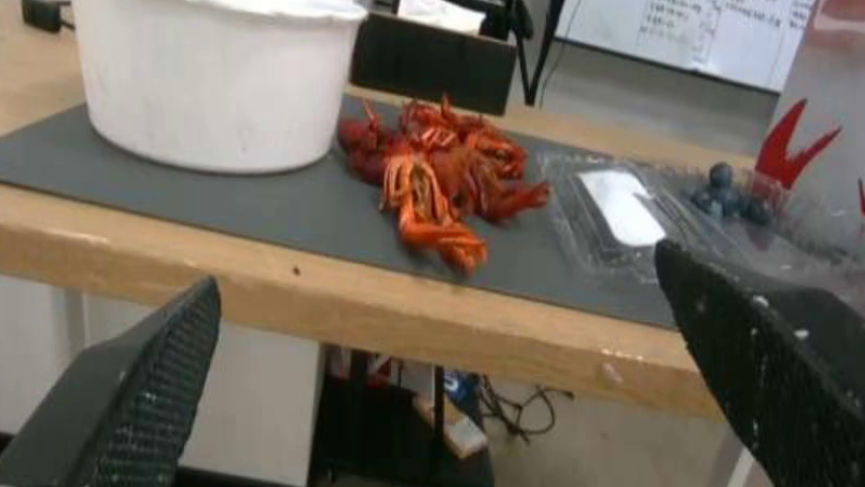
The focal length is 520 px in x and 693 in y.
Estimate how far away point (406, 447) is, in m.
1.24
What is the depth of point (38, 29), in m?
0.62
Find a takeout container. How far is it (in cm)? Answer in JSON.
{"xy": [217, 67], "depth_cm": 32.3}
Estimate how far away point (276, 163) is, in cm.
37.0
